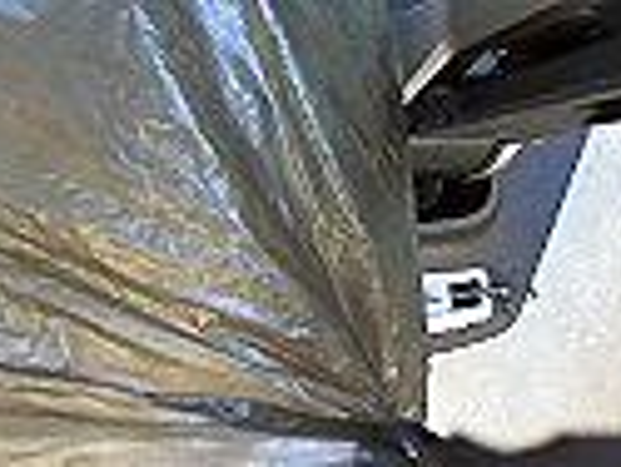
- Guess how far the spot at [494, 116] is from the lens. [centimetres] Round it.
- 26cm.
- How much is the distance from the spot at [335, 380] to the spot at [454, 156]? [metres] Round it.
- 0.36m.
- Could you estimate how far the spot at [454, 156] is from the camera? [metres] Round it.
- 0.43m.
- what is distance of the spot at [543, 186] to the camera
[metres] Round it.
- 0.54m.
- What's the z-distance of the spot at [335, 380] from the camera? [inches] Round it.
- 5in.
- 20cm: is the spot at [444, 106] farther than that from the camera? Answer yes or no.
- Yes.
